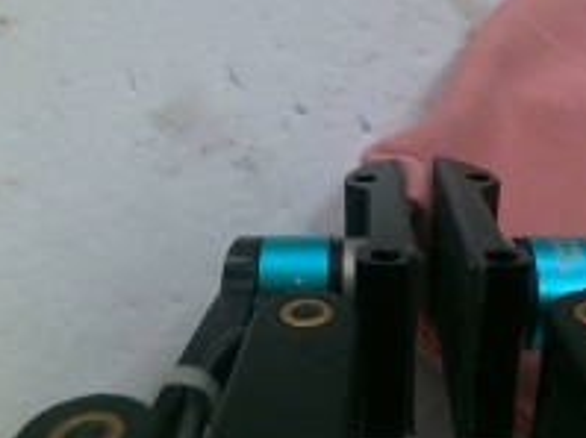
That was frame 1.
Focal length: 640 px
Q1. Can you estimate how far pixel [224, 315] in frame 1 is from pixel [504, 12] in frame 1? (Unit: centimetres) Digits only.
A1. 10.6

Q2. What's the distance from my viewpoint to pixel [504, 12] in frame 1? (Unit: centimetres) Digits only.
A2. 14.6

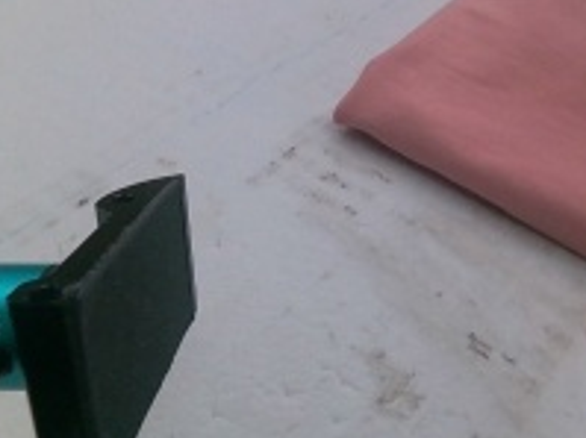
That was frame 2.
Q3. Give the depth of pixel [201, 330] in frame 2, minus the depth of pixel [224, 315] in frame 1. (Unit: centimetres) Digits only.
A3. 11.0

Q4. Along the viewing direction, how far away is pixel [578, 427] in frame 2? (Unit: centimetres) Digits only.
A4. 17.5

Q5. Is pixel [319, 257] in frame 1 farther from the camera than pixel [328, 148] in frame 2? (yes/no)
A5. No.

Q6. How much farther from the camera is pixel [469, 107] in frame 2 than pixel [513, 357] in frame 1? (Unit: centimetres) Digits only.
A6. 16.9

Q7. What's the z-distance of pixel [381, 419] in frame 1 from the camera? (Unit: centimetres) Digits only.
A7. 8.9

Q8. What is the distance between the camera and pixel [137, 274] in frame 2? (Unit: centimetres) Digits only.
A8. 8.3

